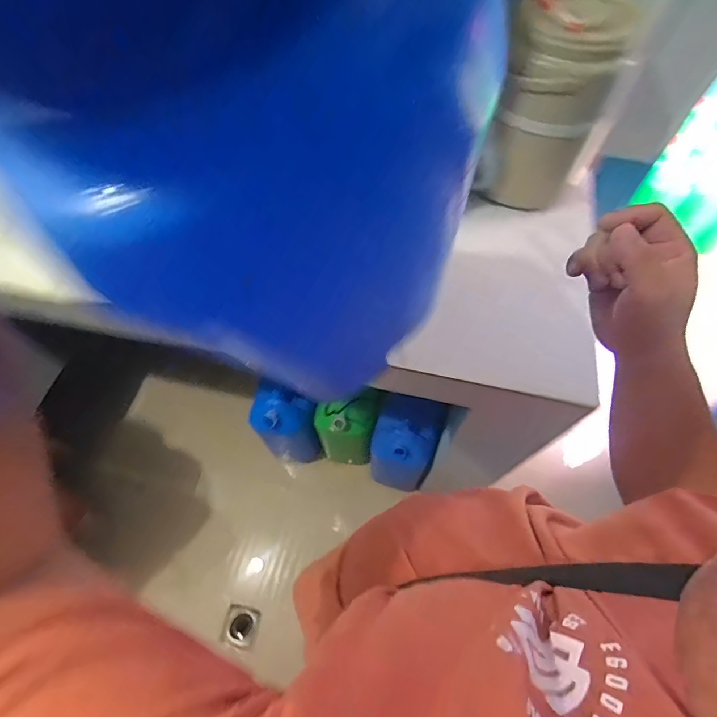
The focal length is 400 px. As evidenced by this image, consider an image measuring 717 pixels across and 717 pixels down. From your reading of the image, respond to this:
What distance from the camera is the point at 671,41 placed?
582mm

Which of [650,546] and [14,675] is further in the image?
[650,546]

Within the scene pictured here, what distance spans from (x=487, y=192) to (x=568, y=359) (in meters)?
0.384

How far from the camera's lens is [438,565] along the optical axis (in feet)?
1.064

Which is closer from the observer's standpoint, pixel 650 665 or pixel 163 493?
pixel 650 665

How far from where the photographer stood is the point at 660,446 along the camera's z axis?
39.4 cm

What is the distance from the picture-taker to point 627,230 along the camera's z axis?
30.8cm

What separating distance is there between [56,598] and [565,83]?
0.828m

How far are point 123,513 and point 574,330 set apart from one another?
1379 mm

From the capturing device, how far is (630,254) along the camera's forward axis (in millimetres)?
317

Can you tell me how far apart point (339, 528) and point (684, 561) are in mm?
2522

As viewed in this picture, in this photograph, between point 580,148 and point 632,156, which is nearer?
point 580,148

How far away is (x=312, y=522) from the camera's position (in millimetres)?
2487

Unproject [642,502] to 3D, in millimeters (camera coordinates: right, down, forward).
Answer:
(224, 114, 314)

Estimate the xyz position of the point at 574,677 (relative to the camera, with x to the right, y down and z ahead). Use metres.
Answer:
(0.088, 0.129, 0.162)

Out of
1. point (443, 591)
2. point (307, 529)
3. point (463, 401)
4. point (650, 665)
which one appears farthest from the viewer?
point (307, 529)

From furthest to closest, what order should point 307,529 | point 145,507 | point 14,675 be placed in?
point 307,529, point 145,507, point 14,675

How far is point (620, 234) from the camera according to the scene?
31.1 cm

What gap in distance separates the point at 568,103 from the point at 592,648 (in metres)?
0.755

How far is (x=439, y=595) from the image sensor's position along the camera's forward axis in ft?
0.777

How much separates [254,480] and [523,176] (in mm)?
2086

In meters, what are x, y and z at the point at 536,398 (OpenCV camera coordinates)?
(0.281, 0.063, 0.631)

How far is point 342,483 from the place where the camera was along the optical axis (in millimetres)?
2494
